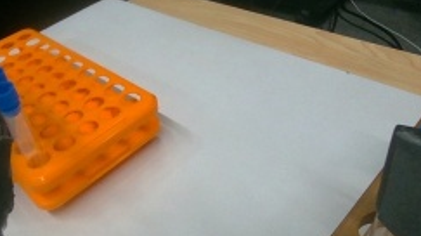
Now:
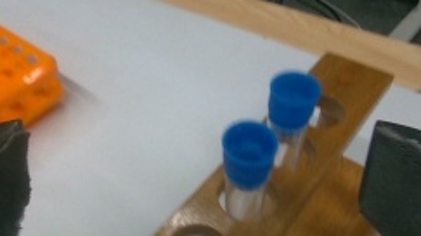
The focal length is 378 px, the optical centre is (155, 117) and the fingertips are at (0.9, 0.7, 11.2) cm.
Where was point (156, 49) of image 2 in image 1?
[241, 85]
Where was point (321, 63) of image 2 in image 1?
out of view
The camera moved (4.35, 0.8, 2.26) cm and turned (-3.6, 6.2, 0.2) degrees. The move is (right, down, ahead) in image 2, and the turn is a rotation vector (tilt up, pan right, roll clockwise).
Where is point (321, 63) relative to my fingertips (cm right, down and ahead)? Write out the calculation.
In image 1: out of view, so can't triangulate
Estimated depth ≈ 19.7 cm
Right of the camera = (x − centre x) × depth ÷ focal length = (321 − 155) × 19.7 ÷ 378 = 8.7 cm
Down from the camera = (y − centre y) × depth ÷ focal length = (63 − 117) × 19.7 ÷ 378 = -2.8 cm
From the fingertips = (right, down, depth) − fingertips = (8.7, -2.8, 19.7) − (0.9, 0.7, 11.2) = (7.8, -3.5, 8.5) cm
Between the fingers? no
